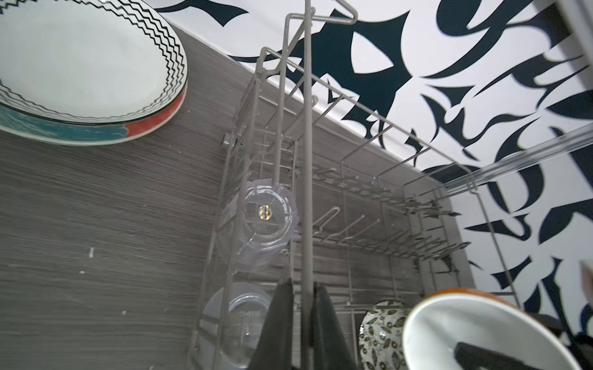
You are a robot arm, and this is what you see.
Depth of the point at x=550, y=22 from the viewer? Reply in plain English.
About 389 millimetres from the camera.
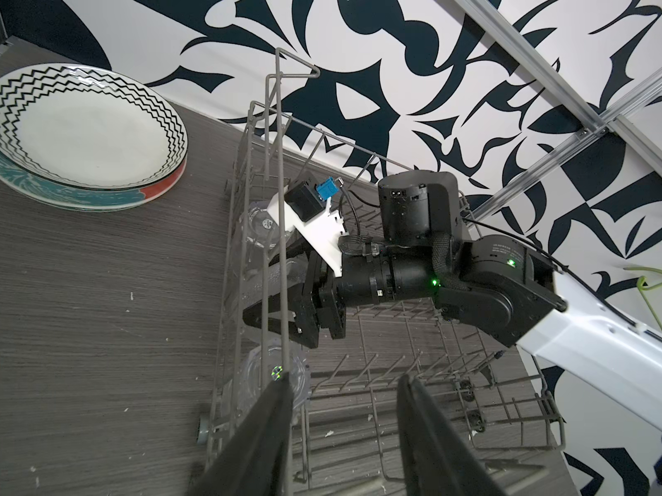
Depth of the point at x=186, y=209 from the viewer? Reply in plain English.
About 447 millimetres from the camera.
